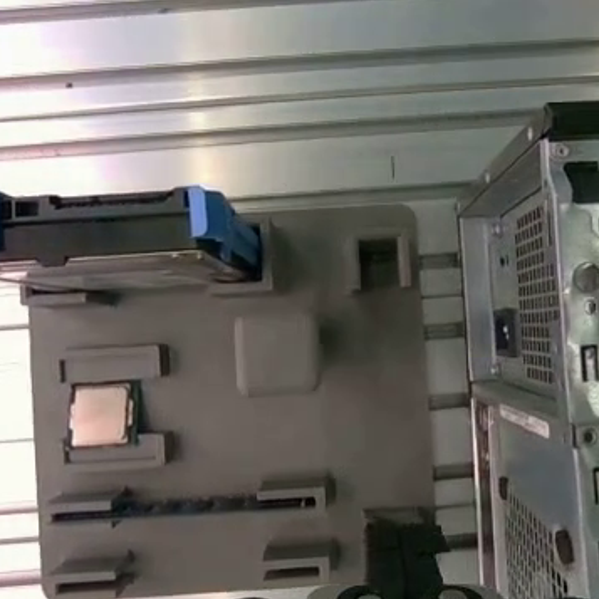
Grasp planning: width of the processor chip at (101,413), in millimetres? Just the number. 35
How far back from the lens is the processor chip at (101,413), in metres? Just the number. 0.357
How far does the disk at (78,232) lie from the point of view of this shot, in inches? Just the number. 8.8
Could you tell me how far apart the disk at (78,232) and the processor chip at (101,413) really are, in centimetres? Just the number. 16.4
